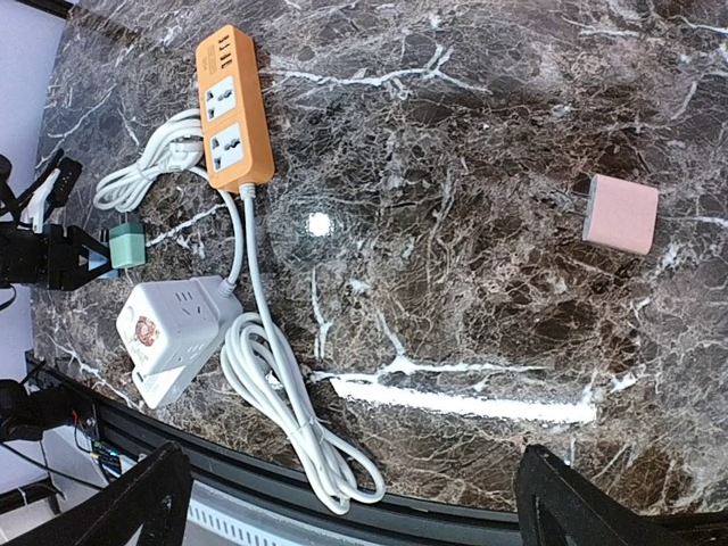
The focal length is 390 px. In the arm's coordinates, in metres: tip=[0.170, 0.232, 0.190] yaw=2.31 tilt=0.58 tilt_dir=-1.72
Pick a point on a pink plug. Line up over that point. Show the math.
Pink plug: pixel (620, 214)
Going straight down, the gripper lands at: (455, 346)
Error right in the picture ≈ 0.107 m
Error up in the picture ≈ 0.085 m
Picture right, in the arm's axes = (cos(yaw), sin(yaw)) = (cos(2.31), sin(2.31)) = (-0.674, 0.739)
Picture up, in the arm's axes = (-sin(yaw), cos(yaw)) = (-0.739, -0.674)
Move = error right · picture right + error up · picture up = 0.107 · (-0.674, 0.739) + 0.085 · (-0.739, -0.674) = (-0.135, 0.022) m
Target = tip + move = (0.170, 0.232) + (-0.135, 0.022) = (0.035, 0.254) m
Distance to move = √((-0.135)² + 0.022²) = 0.137 m
Lined up to begin with (within 0.02 m)? 0.137 ≥ 0.02, so no
